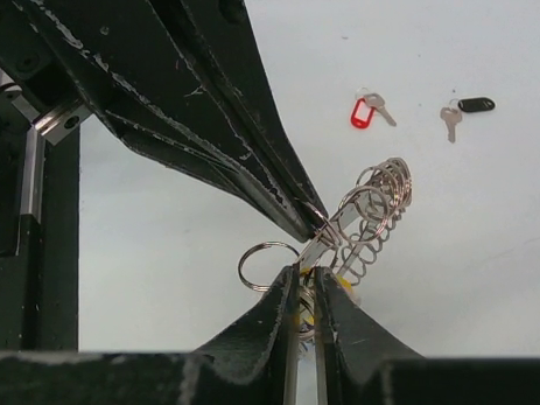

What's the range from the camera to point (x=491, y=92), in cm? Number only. 55.4
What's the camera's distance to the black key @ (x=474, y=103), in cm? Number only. 53.5
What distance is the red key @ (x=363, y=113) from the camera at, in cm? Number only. 52.2
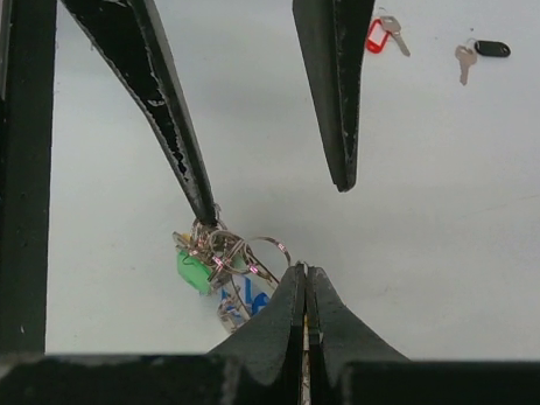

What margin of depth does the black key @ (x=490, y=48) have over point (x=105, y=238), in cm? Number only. 15.7
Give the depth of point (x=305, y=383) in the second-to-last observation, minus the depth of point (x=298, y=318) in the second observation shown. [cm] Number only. 25.9
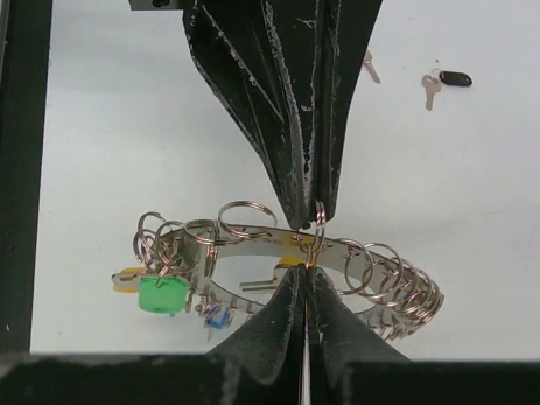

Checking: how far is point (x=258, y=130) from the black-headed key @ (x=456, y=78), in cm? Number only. 47.1
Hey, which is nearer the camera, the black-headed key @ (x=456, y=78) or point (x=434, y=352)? point (x=434, y=352)
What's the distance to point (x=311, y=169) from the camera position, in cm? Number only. 15.1
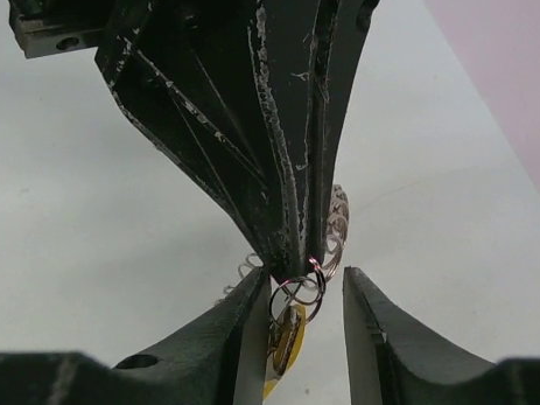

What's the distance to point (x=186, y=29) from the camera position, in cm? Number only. 12.1
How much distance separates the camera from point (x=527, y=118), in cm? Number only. 60.7
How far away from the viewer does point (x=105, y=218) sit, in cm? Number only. 36.6
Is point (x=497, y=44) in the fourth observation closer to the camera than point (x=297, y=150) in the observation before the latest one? No.
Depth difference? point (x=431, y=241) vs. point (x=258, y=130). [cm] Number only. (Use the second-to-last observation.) 27.7
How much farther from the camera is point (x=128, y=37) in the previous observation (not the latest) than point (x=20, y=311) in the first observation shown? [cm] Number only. 8.6
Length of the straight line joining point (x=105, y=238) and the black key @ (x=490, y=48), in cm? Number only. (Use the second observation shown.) 45.4
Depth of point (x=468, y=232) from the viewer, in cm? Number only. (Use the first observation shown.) 44.0
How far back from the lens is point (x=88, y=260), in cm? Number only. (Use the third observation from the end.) 34.2
